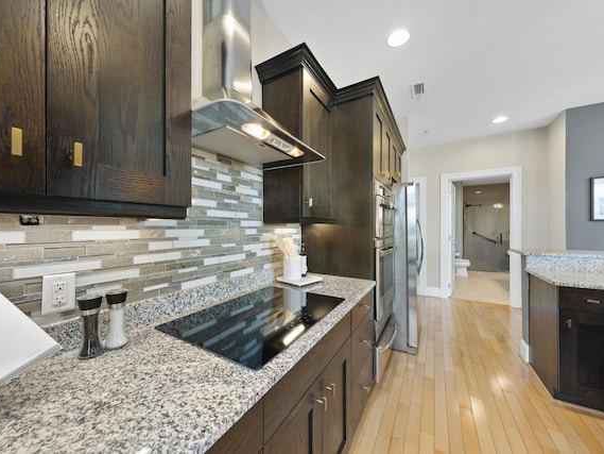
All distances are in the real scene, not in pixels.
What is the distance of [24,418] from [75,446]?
0.17m

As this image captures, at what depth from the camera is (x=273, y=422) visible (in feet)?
2.28

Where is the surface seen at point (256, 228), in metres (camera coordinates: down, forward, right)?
(0.01, 1.57, -0.30)

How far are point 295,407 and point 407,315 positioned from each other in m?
2.01

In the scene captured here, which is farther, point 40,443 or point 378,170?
point 378,170

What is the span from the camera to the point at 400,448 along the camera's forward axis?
56.1 inches

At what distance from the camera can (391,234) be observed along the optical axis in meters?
2.35

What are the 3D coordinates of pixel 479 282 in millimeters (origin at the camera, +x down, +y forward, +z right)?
(1187, 5549, 3796)

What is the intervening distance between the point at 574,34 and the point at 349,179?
6.79 ft

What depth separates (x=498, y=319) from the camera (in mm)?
3396

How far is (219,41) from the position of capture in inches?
45.8

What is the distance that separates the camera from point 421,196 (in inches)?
175

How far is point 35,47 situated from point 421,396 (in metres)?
2.55

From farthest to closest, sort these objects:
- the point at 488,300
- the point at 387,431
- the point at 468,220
1. the point at 468,220
2. the point at 488,300
3. the point at 387,431

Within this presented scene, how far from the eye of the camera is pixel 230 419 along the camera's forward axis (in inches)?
20.1

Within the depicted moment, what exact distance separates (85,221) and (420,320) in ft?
11.9

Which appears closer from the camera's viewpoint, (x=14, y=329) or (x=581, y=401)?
(x=14, y=329)

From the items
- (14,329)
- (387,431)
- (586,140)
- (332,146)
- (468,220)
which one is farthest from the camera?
(468,220)

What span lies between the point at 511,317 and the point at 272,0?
14.5ft

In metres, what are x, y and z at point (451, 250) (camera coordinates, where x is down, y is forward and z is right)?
(0.41, 4.54, 2.63)

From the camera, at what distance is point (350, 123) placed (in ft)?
6.38

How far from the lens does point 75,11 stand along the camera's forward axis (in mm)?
544

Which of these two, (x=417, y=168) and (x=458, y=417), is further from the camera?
(x=417, y=168)
